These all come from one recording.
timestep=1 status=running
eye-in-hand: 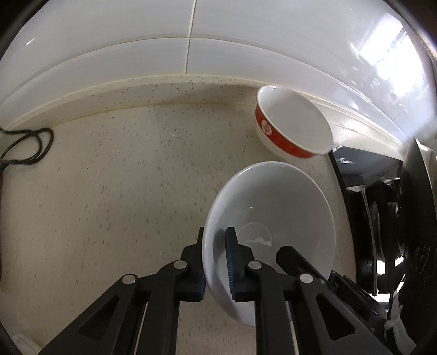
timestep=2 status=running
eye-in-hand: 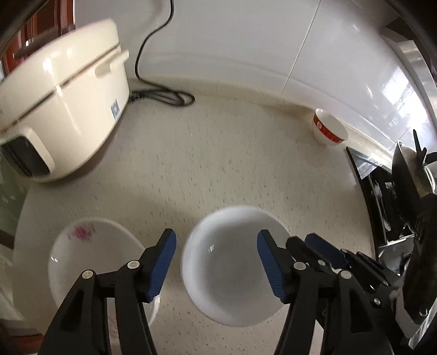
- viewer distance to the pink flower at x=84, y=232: 14.4 centimeters
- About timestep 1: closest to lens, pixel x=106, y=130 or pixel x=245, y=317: pixel x=245, y=317
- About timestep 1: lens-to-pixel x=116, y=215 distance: 14.5 centimeters
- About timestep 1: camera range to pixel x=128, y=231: 14.2 centimeters
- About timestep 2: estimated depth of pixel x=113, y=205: 19.1 centimeters
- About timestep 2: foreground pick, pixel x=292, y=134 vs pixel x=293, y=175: pixel x=293, y=175
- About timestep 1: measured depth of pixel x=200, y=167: 18.2 centimeters
